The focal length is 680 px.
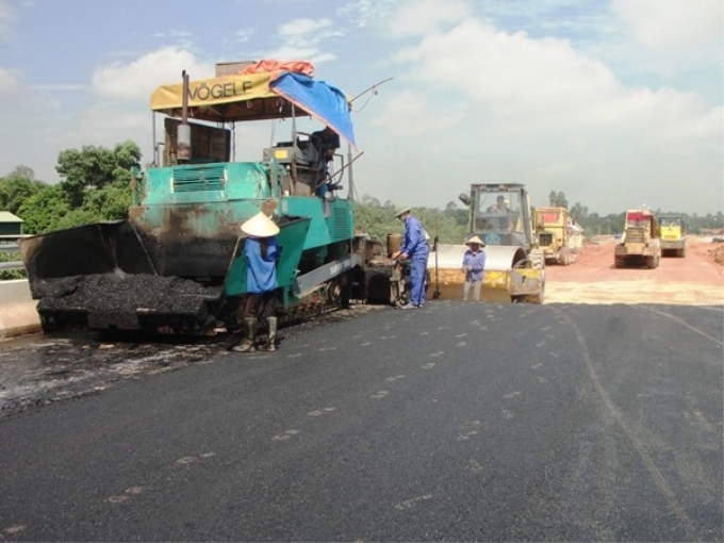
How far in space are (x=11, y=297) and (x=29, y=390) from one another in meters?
3.10

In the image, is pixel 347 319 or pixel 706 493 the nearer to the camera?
pixel 706 493

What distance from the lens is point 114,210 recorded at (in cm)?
2495

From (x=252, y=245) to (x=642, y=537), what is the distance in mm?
4478

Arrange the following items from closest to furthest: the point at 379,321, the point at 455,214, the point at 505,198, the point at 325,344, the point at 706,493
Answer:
the point at 706,493, the point at 325,344, the point at 379,321, the point at 505,198, the point at 455,214

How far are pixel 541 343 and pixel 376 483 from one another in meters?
4.50

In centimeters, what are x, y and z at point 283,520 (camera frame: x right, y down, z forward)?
(-35, 112, 305)

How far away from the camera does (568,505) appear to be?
345 cm

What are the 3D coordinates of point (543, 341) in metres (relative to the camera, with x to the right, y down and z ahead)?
(2.05, 0.79, 7.68)

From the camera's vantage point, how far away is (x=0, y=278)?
1091 centimetres

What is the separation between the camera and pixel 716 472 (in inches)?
165

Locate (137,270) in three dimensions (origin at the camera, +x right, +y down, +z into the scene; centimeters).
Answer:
(-263, -1, 796)

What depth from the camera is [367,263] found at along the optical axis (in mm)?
11195

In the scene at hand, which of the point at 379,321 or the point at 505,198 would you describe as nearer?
the point at 379,321

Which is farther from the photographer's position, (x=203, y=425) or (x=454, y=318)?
(x=454, y=318)

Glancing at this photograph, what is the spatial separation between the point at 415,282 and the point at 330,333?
10.2 ft

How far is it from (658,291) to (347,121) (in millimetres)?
16088

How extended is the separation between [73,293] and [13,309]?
828mm

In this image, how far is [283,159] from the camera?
8.37m

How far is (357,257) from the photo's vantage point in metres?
10.6

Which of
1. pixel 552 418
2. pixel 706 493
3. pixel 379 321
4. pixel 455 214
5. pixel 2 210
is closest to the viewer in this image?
pixel 706 493

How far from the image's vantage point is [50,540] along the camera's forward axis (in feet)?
9.12

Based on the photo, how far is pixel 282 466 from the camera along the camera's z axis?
3619mm
